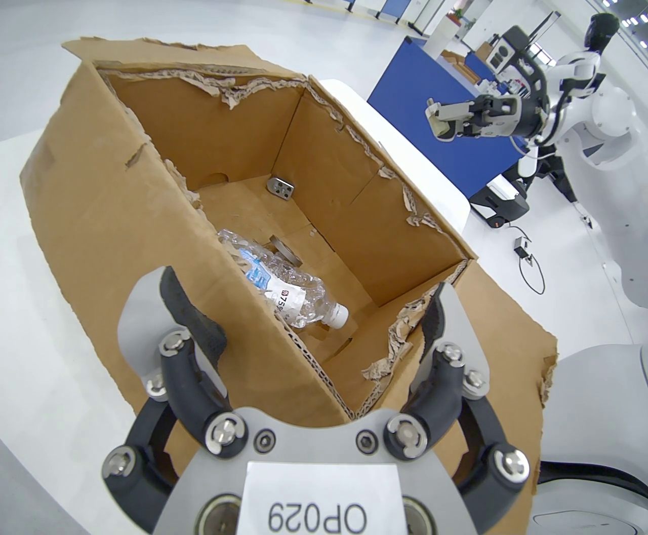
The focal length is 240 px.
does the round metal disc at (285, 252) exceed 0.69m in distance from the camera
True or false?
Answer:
False
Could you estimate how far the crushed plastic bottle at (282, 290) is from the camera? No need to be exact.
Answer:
Maybe 0.26m.
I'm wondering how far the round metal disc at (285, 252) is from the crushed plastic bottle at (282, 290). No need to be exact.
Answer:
Roughly 0.07m.
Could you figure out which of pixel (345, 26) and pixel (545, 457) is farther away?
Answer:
Pixel (345, 26), by depth.
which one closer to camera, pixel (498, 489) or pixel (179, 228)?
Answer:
Pixel (498, 489) is nearer the lens.
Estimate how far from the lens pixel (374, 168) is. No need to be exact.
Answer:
0.30m or so.
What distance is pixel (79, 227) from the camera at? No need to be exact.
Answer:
It's 0.17m away.
